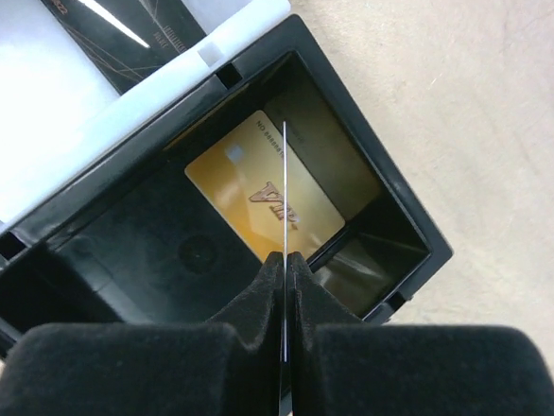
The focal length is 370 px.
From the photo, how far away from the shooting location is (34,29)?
17.9 centimetres

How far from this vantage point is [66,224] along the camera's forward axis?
0.123 metres

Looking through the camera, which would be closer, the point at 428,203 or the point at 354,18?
the point at 354,18

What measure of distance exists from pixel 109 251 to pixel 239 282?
7.2 cm

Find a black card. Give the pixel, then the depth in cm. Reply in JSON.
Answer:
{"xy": [121, 26], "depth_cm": 18.7}

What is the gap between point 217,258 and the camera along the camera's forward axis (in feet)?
0.687

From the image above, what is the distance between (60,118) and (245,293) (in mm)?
146

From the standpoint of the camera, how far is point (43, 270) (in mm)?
188

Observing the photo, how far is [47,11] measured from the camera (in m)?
0.180

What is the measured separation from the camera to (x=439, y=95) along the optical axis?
241 millimetres

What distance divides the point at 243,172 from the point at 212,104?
0.259 ft

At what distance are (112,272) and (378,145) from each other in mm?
150

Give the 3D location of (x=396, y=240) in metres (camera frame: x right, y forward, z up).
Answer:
(0.058, 0.179, -0.016)

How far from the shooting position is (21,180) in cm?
11.8

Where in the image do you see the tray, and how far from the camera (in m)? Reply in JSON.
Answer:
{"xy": [121, 262], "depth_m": 0.198}

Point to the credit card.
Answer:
[285, 177]

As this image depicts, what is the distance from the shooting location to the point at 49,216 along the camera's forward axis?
12.0 centimetres

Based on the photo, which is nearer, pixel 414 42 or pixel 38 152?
pixel 38 152

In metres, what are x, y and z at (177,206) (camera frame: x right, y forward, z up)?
(-0.053, 0.201, 0.001)

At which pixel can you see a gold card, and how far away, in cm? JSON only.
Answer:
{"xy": [258, 191], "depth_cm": 20.9}

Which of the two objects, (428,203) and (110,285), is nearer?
(110,285)
